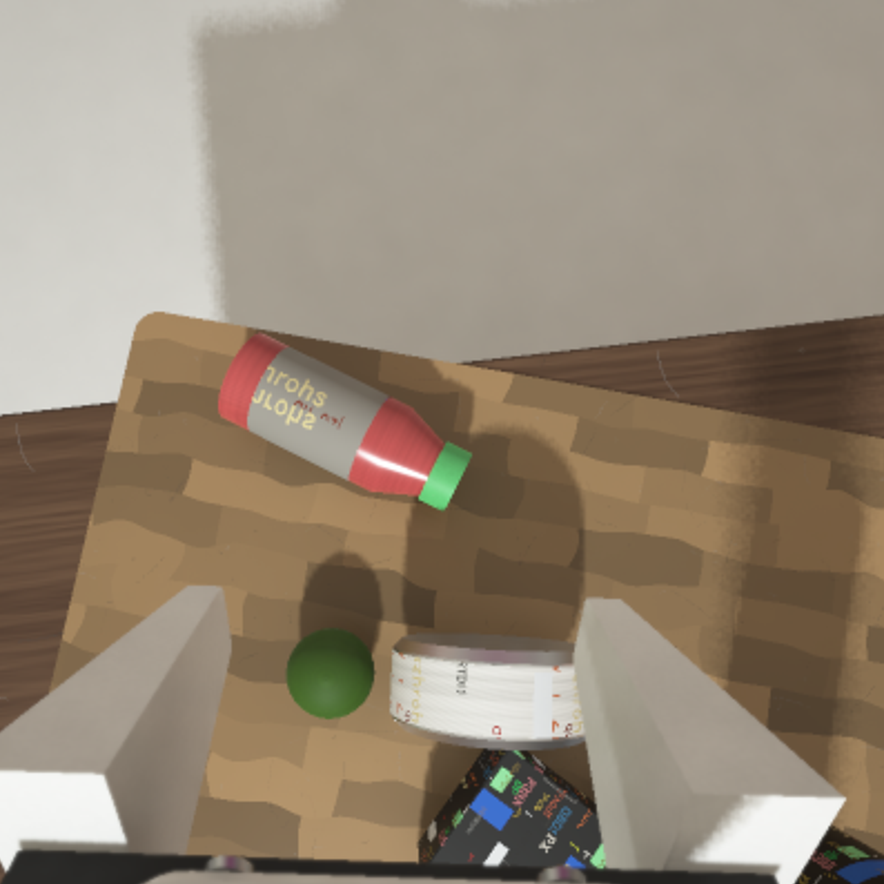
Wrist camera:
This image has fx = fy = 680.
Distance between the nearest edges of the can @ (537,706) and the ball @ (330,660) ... 11 mm
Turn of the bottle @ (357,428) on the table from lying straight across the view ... 26°
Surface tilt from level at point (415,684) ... 53°
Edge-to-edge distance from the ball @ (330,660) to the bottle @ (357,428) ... 64 mm
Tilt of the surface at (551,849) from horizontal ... 0°
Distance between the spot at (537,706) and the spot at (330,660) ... 92 mm
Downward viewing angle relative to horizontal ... 78°
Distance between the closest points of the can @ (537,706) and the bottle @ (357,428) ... 56 mm
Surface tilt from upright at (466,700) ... 70°
